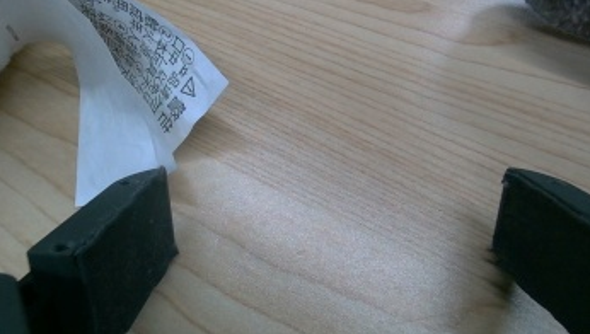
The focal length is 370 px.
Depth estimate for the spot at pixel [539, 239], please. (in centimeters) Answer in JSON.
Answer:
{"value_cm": 7.2}
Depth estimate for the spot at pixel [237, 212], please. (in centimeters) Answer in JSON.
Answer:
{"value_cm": 10.3}
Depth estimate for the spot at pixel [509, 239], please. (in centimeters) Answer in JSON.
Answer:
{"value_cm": 8.2}
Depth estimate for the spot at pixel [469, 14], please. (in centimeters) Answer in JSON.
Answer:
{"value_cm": 13.8}
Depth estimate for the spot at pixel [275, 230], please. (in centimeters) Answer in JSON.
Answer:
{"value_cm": 10.1}
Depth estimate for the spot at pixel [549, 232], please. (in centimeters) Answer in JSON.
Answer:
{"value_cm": 7.0}
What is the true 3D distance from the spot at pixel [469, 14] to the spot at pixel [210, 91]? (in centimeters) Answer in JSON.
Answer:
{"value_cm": 10.4}
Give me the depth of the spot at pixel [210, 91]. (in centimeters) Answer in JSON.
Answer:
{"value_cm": 10.0}
